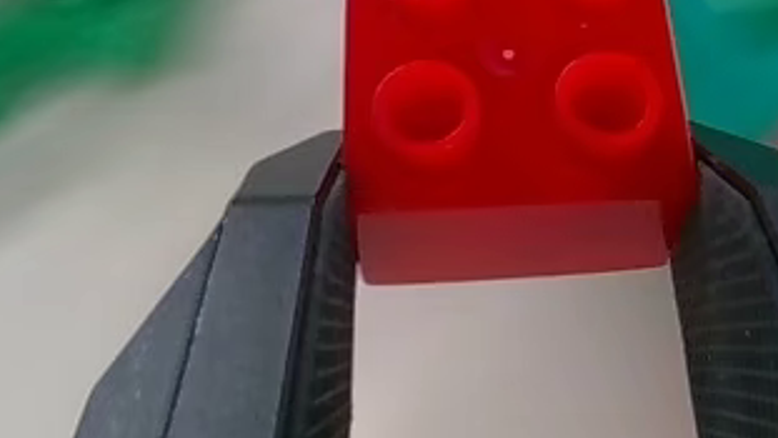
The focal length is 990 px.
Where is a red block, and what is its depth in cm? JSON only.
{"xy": [511, 133], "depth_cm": 8.9}
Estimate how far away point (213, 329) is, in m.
0.066
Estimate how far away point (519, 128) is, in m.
0.089
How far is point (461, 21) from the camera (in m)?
0.095
